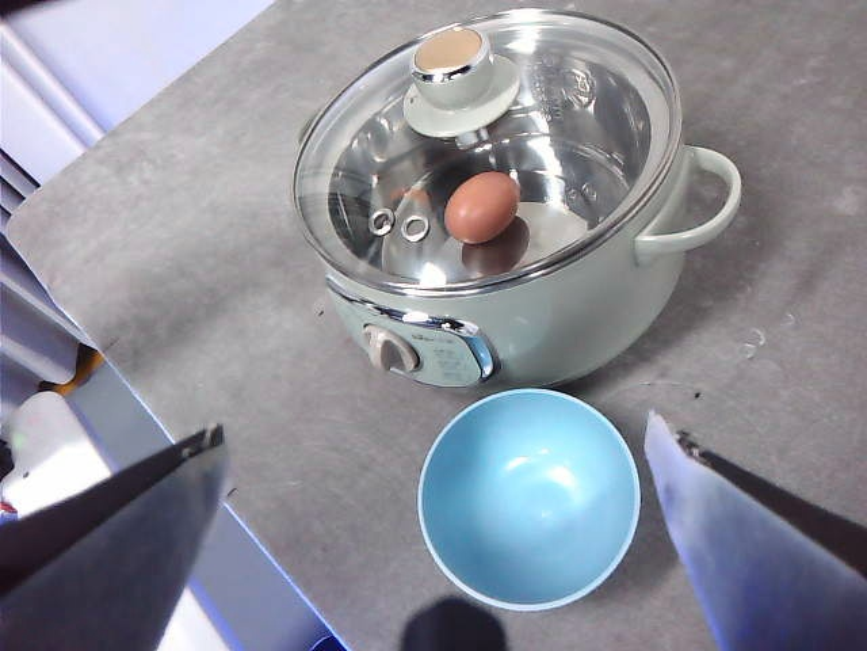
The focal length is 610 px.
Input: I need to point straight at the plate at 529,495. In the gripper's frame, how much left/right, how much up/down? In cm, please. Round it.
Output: It's 5 centimeters right and 16 centimeters down.
